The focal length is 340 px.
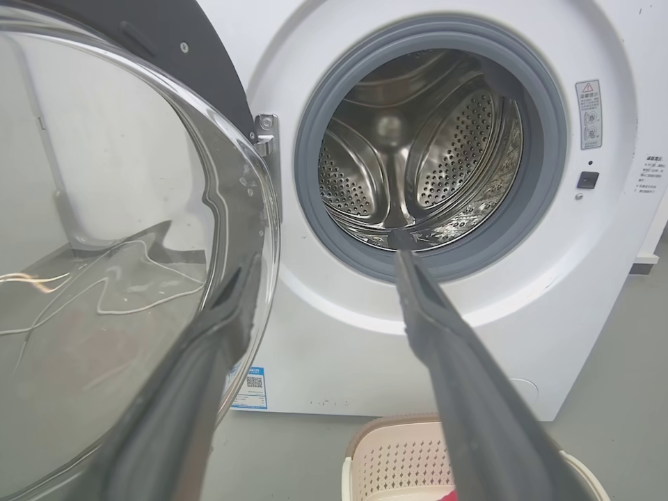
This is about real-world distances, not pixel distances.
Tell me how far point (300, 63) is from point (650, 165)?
0.442 meters

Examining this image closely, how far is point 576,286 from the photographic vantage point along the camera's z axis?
0.489m

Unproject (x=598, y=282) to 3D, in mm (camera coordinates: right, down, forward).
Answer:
(381, 46, 484)

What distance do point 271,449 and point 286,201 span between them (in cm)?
46.1

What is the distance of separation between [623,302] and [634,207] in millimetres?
788

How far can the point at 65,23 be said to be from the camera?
18.6cm

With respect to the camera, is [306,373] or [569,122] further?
[306,373]

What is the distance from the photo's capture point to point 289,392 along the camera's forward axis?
0.623 meters

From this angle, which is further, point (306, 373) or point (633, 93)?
point (306, 373)

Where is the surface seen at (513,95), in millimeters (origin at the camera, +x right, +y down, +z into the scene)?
(213, -185, 396)

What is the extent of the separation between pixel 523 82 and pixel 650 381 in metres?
0.798

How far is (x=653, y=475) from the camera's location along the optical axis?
0.574 metres

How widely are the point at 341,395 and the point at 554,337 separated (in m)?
0.369

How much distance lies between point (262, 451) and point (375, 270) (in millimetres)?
398

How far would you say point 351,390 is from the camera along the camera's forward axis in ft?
2.017

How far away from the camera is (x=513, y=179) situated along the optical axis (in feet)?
1.562

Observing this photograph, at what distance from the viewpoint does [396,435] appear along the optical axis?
518 millimetres

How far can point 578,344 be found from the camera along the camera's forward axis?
0.546m

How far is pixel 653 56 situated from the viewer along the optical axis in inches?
13.64

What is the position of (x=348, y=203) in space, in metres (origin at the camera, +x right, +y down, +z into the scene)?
(0.036, -0.117, 0.845)

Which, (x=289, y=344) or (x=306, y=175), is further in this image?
(x=289, y=344)
